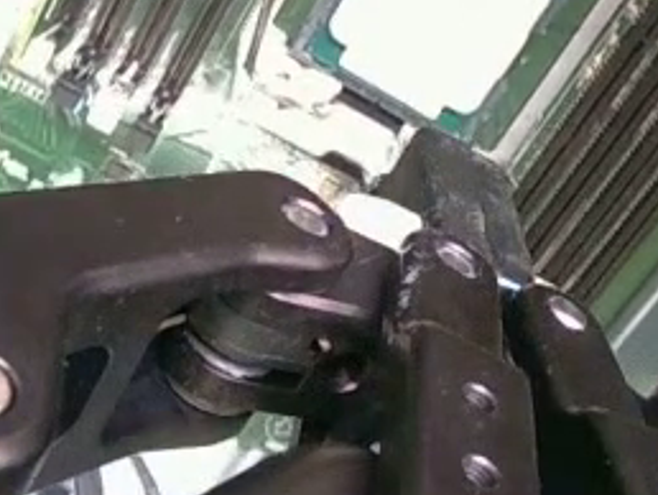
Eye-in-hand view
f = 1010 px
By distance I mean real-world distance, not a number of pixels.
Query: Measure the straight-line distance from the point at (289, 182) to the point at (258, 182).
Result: 5 millimetres
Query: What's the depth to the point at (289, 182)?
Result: 118 millimetres
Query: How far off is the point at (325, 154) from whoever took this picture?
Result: 262 millimetres
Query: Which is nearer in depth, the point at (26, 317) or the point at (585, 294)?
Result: the point at (26, 317)
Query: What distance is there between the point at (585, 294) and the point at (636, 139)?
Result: 47 millimetres
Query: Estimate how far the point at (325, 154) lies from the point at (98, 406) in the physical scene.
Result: 169 millimetres
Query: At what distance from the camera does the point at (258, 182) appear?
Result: 115 millimetres
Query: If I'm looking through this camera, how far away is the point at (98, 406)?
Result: 100 millimetres
